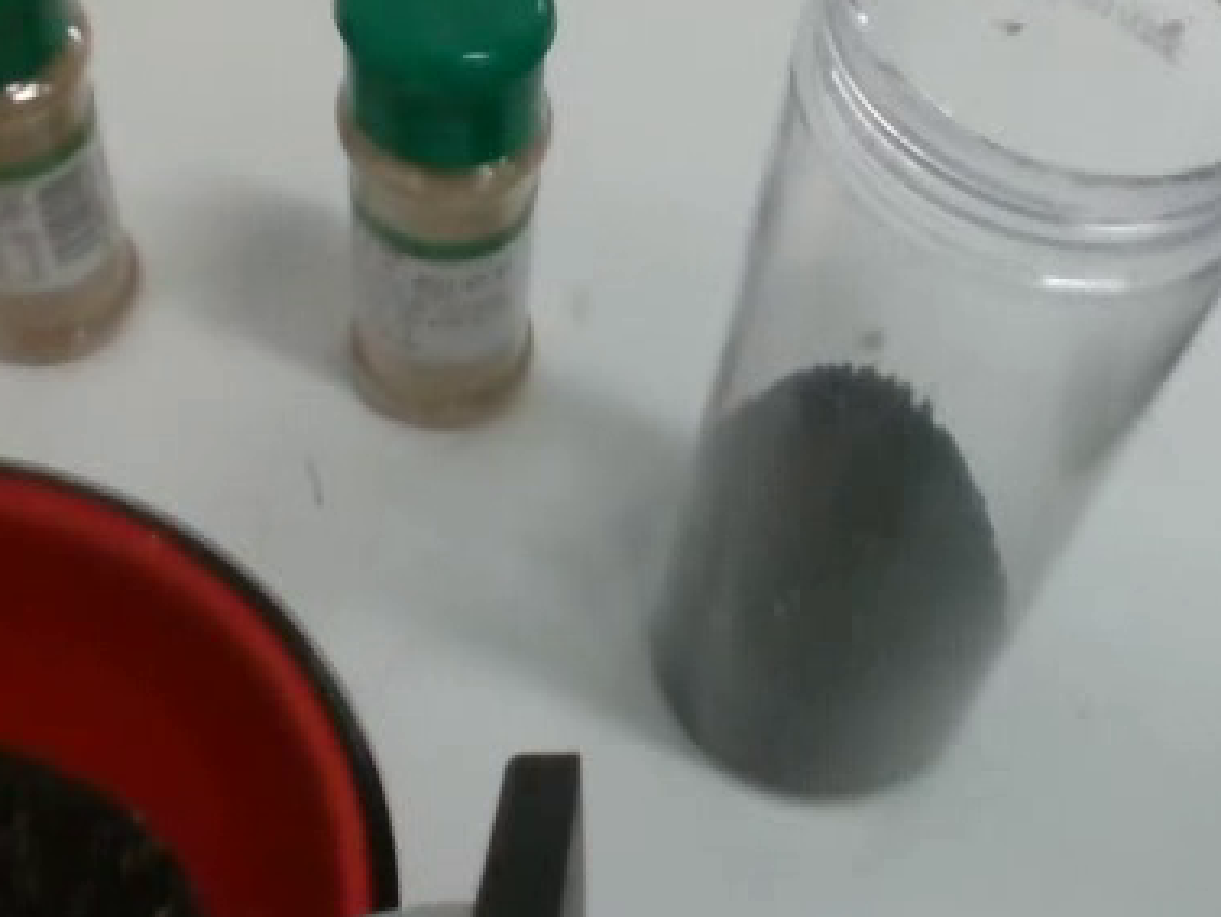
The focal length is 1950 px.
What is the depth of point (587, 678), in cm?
37.5
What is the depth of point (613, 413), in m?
0.405
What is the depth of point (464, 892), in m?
0.353
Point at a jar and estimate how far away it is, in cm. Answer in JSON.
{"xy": [1060, 69], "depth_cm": 23.7}
